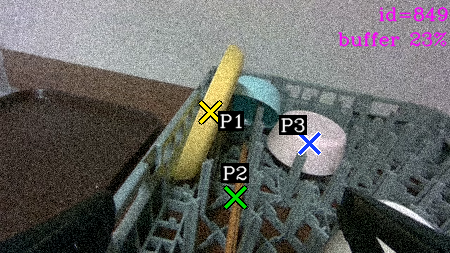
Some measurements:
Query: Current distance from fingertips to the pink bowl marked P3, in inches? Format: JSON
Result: {"result_in": 9.3}
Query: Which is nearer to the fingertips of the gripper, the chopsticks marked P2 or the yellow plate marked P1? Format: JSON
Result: {"result": "yellow plate"}
